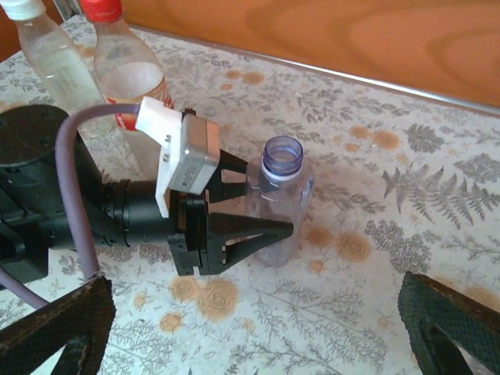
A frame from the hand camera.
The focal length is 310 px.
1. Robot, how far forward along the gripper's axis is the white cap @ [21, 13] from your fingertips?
32.0 cm
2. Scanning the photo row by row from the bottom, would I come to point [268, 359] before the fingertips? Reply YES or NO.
YES
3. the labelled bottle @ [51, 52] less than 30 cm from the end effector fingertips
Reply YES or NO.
NO
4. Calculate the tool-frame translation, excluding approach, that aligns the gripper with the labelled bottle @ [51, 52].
25.6 cm left and 5.5 cm up
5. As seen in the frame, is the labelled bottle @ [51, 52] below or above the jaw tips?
above
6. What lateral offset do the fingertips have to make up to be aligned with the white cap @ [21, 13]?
26.1 cm left
